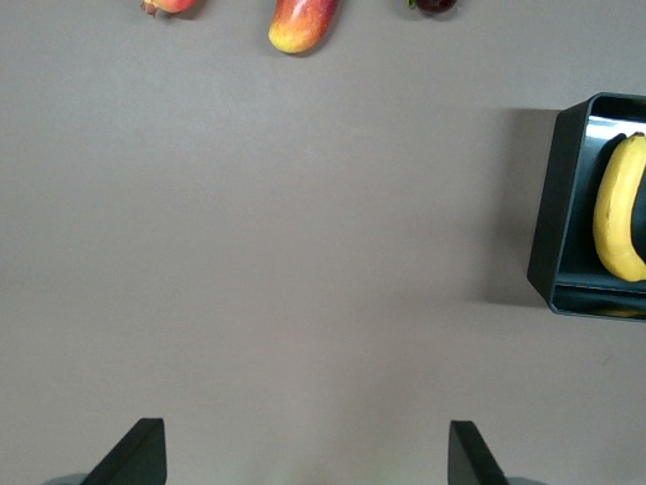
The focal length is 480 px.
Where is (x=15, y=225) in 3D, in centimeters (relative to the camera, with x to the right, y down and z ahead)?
(-41.9, -2.2, 66.6)

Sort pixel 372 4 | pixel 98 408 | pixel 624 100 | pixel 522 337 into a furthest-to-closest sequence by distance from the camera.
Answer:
1. pixel 98 408
2. pixel 522 337
3. pixel 372 4
4. pixel 624 100

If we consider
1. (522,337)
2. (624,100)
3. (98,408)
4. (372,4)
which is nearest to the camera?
(624,100)

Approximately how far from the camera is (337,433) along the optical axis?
27.37 inches

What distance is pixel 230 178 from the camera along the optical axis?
633mm

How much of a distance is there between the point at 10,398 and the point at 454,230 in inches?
27.25

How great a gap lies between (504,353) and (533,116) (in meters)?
0.317

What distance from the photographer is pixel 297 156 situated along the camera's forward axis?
623mm

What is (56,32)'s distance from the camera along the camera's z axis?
61.5 centimetres

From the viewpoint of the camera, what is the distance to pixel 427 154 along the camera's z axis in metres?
0.613

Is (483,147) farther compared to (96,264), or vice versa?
(96,264)

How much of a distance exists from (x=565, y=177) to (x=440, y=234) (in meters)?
0.165

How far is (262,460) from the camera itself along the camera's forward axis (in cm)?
71.2

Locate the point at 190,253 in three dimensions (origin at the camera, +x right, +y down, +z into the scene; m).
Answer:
(-0.179, 0.015, 0.657)

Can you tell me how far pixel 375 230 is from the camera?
0.634m

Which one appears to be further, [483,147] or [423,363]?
[423,363]

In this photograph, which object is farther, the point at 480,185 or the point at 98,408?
the point at 98,408

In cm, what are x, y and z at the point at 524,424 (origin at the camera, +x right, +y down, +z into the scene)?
(29.2, 26.3, 67.2)

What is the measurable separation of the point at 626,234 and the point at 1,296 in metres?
0.839

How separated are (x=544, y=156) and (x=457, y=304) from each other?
22.0 cm

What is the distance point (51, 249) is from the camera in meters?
0.669

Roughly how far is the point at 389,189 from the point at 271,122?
0.172m

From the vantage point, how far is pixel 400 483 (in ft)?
2.311
